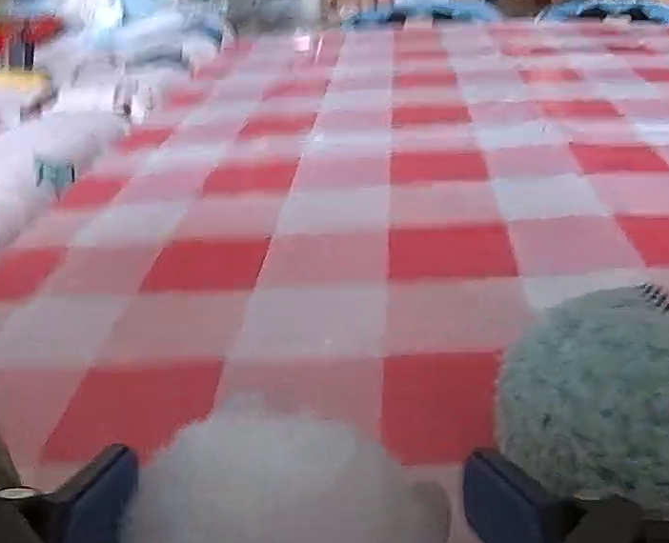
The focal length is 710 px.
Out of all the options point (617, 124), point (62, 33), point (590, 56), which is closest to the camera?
point (617, 124)

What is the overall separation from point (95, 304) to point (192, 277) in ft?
0.162

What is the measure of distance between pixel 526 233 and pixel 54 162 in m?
0.654

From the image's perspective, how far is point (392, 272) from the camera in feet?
1.058

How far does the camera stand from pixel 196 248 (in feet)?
1.216

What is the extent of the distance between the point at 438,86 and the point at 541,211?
27.7 centimetres

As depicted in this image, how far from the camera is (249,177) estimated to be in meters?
0.452

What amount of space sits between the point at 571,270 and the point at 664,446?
148 millimetres

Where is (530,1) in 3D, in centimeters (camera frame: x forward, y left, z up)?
(386.5, -116.1, 158.9)

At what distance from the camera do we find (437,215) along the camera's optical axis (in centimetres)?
37.3

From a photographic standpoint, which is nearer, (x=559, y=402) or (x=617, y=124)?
(x=559, y=402)

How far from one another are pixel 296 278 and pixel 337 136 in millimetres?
206

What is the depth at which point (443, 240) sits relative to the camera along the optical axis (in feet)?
1.132

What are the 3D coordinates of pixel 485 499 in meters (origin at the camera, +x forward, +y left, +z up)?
(0.123, -0.028, -0.041)

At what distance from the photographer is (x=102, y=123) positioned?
37.61 inches

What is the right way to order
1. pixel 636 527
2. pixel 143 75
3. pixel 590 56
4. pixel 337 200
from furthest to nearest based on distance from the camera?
1. pixel 143 75
2. pixel 590 56
3. pixel 337 200
4. pixel 636 527

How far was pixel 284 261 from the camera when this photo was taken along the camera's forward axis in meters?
0.344

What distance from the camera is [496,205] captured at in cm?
37.4

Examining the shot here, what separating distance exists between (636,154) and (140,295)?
1.031 ft

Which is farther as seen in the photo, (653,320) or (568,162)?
(568,162)

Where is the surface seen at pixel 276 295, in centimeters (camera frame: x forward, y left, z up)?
(31.7, 2.6, -1.1)

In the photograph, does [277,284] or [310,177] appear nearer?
[277,284]

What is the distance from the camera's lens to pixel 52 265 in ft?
1.220
